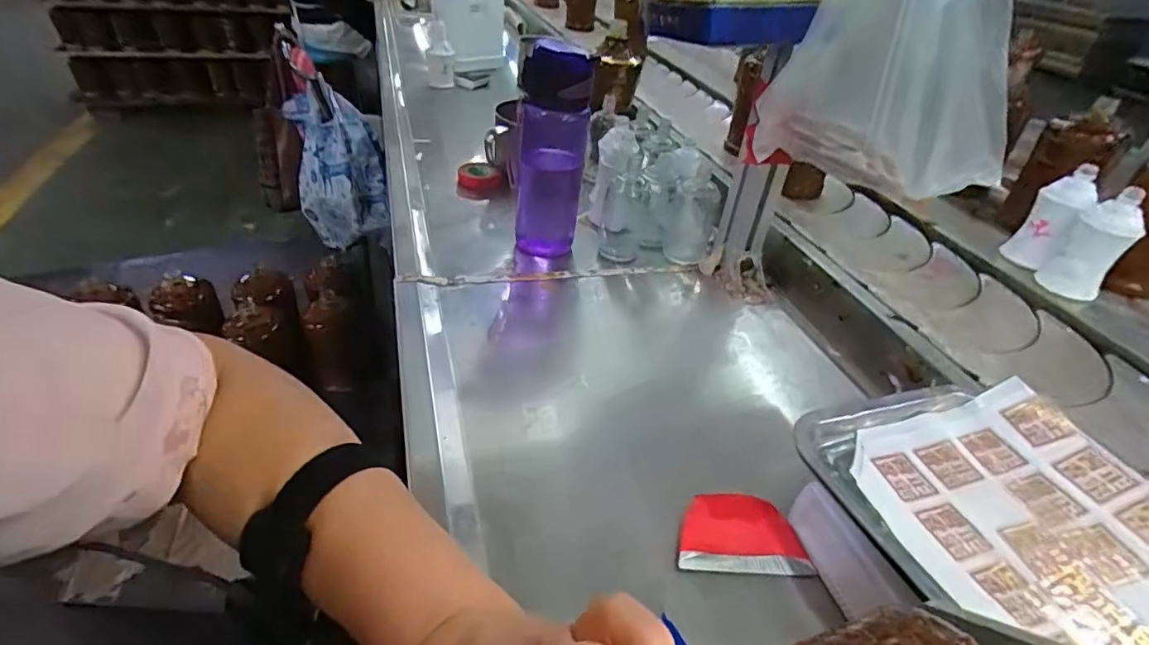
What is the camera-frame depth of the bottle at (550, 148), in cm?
63.3
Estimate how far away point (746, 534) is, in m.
0.38
